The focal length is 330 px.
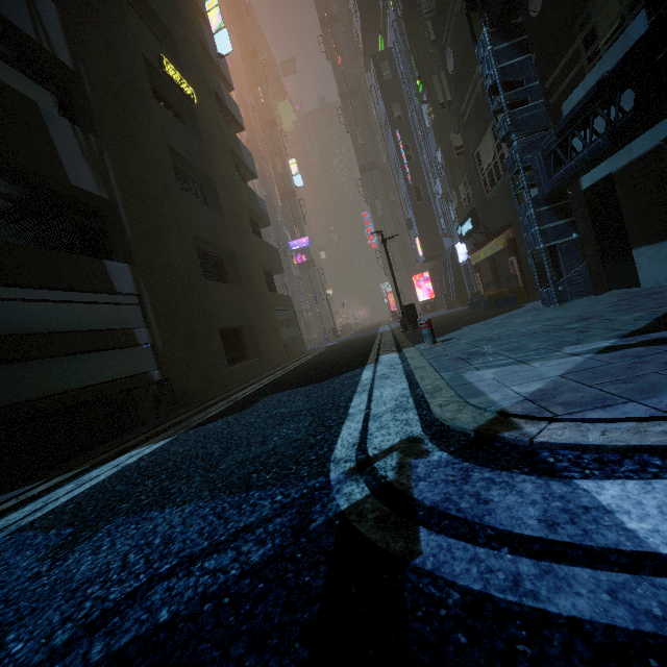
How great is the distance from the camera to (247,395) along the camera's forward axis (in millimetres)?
7398

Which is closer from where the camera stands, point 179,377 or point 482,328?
point 482,328

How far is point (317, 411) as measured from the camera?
412 centimetres

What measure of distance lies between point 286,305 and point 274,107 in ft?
198

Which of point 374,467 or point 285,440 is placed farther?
point 285,440

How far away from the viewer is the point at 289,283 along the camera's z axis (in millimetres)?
37500

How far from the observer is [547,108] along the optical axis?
8453 mm

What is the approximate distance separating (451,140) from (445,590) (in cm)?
2094

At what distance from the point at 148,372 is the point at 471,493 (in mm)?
7461

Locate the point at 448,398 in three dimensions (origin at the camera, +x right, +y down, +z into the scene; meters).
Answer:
(1.07, 0.61, 3.11)

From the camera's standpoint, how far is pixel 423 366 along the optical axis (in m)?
5.04

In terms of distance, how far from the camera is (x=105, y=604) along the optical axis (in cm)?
151

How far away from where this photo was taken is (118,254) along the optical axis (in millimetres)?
7824

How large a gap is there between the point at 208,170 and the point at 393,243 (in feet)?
98.1

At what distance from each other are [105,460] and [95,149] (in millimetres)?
6890

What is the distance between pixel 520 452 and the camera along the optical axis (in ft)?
6.21

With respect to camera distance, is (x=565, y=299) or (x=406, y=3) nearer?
(x=565, y=299)

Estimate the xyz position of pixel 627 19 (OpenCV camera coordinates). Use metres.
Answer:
(5.95, -6.35, 6.74)

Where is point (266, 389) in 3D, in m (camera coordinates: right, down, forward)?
(-1.53, 1.27, 7.59)

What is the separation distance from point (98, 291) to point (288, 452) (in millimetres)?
5978

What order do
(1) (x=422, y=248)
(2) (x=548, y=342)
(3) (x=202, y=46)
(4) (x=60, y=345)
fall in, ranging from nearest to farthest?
1. (2) (x=548, y=342)
2. (4) (x=60, y=345)
3. (3) (x=202, y=46)
4. (1) (x=422, y=248)

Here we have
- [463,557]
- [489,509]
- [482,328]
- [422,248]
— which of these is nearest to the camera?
[463,557]

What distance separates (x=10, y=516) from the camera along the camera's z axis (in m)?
3.23
